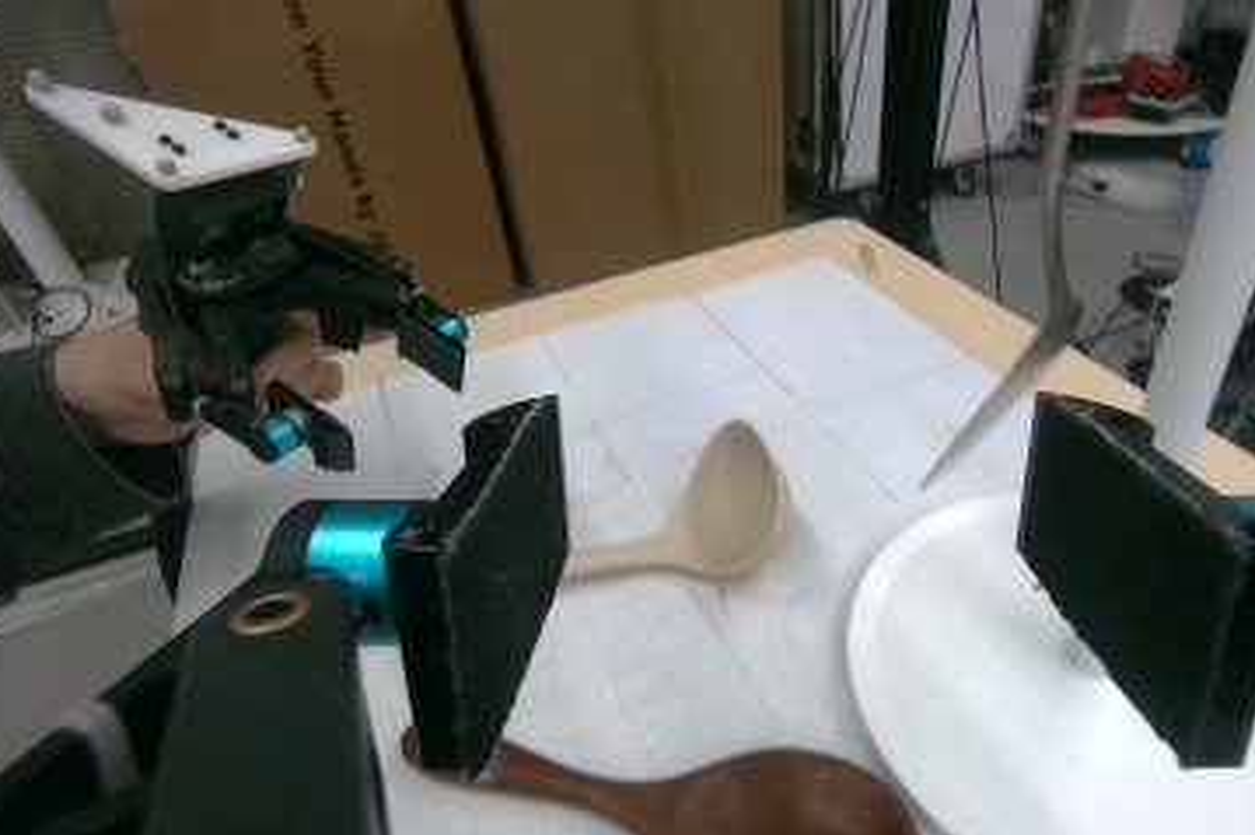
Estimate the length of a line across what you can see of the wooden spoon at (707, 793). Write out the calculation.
Actual size ≈ 16.2 cm
Opposite edges: (487, 786), (899, 800)
Apparent size = √((899 − 487)² + (800 − 786)²) = 412 px
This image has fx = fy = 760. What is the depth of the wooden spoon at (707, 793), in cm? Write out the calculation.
Depth = focal length × actual size ÷ apparent size = 760 × 16.2 ÷ 412 = 29.9 cm
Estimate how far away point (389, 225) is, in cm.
181.5
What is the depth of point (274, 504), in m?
0.46
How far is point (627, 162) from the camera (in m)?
1.90
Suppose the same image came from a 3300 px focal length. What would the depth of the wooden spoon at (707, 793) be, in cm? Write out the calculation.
Depth = focal length × actual size ÷ apparent size = 3300 × 16.2 ÷ 412 = 129.8 cm
